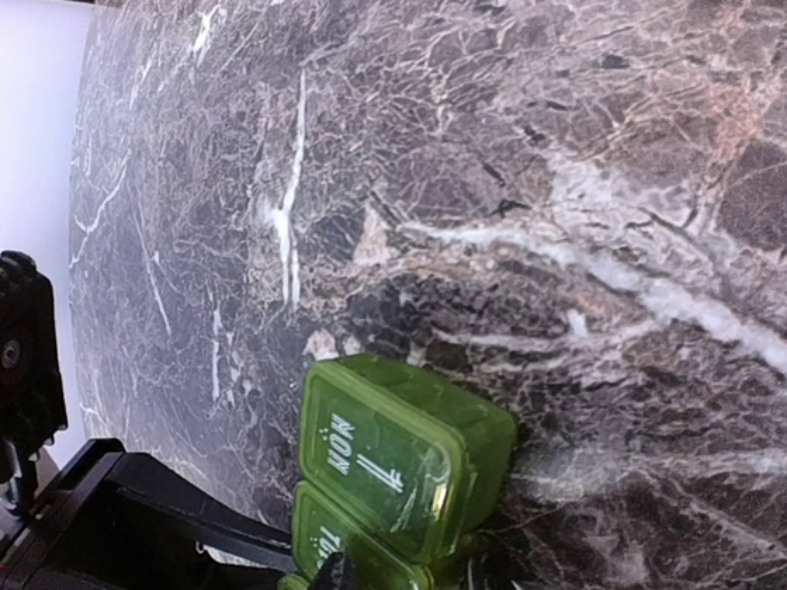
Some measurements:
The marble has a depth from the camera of 3 in.
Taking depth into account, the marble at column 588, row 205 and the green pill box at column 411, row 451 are 2 in apart.
